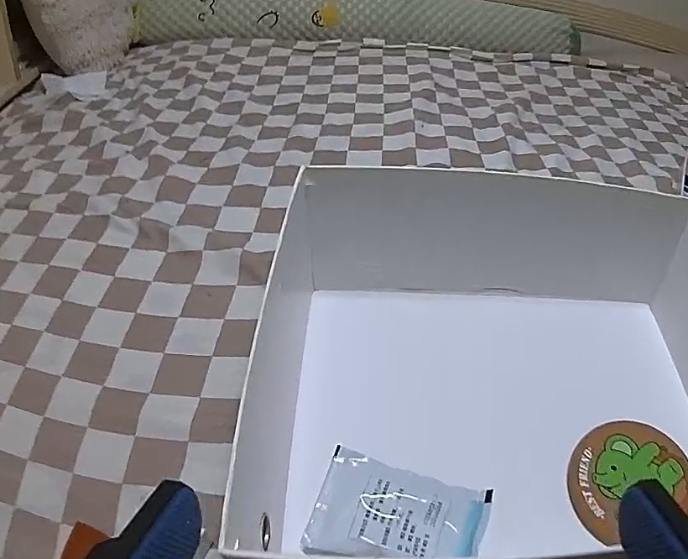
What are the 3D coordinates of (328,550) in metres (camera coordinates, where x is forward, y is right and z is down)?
(0.257, -0.012, 0.148)

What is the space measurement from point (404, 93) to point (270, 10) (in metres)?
0.376

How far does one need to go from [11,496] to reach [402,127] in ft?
1.885

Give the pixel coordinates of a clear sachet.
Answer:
(398,516)

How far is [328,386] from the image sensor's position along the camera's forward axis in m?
0.352

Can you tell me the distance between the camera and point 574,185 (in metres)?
0.339

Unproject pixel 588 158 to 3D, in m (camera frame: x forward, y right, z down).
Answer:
(0.601, 0.309, -0.164)

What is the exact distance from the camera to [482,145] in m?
0.601

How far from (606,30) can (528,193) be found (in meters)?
0.941

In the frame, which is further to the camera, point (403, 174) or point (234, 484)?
point (403, 174)

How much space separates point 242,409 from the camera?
20.6 cm

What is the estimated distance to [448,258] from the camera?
392 millimetres

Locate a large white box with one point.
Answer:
(277,319)

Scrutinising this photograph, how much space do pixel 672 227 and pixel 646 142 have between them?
390 mm

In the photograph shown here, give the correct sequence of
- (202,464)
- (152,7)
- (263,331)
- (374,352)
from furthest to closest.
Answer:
(152,7)
(374,352)
(202,464)
(263,331)

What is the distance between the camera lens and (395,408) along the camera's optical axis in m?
0.336

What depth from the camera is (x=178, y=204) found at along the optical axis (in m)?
0.511

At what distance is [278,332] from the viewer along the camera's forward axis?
0.944 ft

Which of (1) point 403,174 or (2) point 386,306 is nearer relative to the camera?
(1) point 403,174

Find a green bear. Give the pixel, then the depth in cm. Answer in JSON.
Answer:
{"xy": [617, 466], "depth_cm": 28.4}
